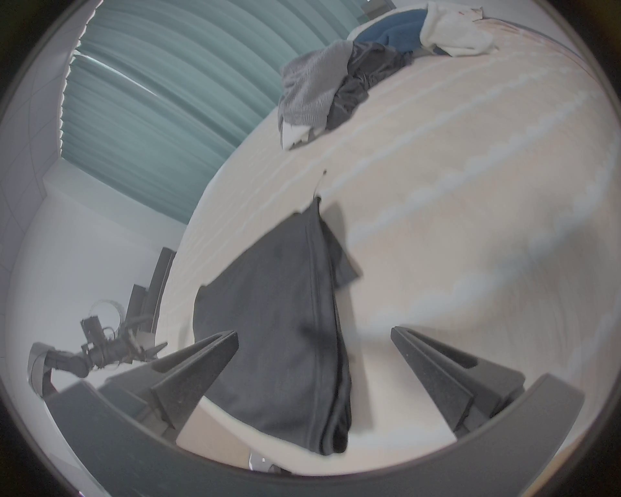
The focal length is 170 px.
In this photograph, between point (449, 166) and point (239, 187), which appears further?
point (239, 187)

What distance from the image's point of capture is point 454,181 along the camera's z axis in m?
0.10

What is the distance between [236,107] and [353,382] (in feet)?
5.73

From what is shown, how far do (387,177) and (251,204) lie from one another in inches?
10.76

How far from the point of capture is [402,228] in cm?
11.7

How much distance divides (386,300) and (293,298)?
0.08 meters

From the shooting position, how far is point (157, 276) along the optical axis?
69.80 inches

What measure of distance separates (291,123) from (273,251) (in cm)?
23.3

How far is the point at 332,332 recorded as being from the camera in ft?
0.36

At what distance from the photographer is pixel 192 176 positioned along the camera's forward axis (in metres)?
1.59

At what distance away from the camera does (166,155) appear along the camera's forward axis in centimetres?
129.4

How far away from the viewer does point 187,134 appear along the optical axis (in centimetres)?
117.9

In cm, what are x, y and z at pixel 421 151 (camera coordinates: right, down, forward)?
(10.5, -9.1, 12.6)

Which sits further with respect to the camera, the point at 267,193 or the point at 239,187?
the point at 239,187

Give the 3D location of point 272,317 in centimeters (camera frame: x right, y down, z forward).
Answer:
(-3.5, 6.4, 14.9)

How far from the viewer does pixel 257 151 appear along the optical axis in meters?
0.53

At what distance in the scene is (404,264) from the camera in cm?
10.6

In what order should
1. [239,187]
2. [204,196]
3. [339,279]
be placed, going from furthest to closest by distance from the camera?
[204,196]
[239,187]
[339,279]

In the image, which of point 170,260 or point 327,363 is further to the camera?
point 170,260

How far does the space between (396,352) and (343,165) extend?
7.68 inches

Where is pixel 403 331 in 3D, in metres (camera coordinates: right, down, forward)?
(0.052, 0.046, 0.081)

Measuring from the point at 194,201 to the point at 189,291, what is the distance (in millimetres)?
1995

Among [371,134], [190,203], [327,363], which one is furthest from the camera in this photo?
[190,203]
